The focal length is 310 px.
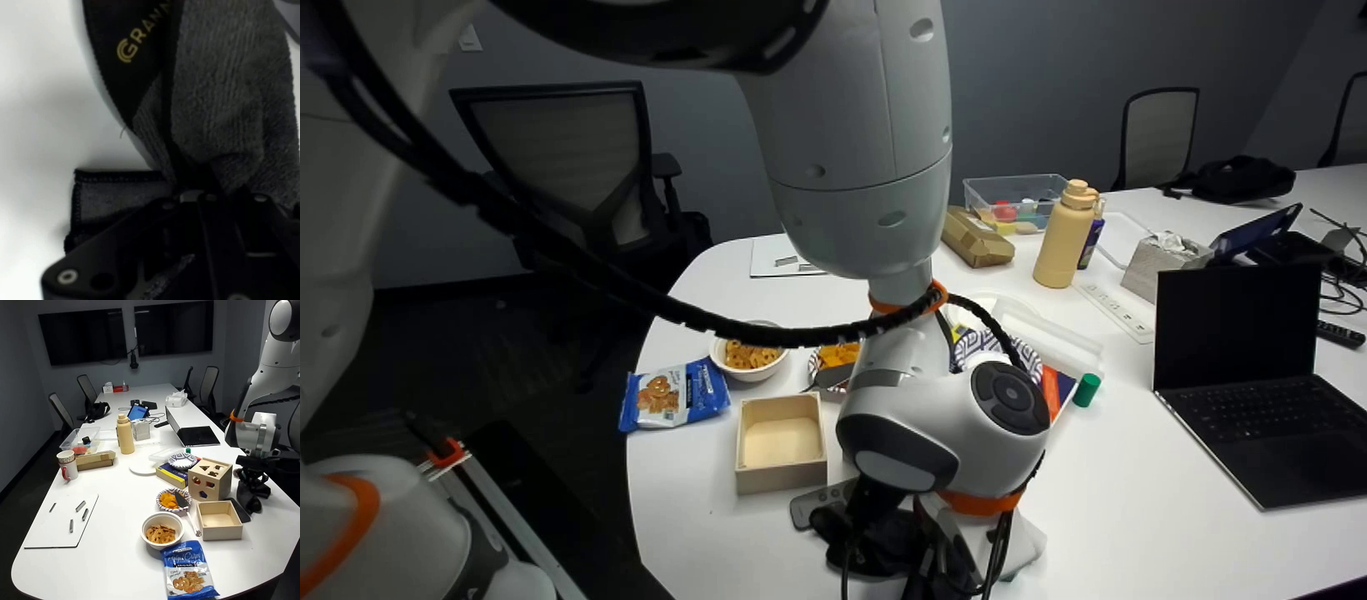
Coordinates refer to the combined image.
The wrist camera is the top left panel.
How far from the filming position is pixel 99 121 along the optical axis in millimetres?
169

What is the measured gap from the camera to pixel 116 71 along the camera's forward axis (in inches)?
6.21

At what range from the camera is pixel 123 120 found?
164 mm

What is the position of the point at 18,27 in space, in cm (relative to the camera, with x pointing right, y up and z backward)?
(-6.6, 6.2, -15.6)

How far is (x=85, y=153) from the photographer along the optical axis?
173 millimetres

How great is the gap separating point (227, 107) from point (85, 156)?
8.3cm

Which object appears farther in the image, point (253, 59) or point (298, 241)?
point (253, 59)

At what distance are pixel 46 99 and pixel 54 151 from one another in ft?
0.09

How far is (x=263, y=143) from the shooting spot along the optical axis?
14.7cm

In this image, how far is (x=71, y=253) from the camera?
0.10 metres

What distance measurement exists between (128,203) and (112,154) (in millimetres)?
29

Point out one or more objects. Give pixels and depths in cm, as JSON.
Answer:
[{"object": "dark grey towel", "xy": [225, 104], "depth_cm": 14.3}]

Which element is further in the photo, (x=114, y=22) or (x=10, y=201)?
(x=10, y=201)

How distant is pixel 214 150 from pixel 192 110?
0.072 feet

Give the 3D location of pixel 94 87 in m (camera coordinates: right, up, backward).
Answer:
(-0.029, 0.034, -0.165)

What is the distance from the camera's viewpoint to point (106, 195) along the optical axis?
0.570 feet

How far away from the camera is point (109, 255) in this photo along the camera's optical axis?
93 mm

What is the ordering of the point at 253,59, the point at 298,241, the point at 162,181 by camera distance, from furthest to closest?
the point at 162,181, the point at 253,59, the point at 298,241
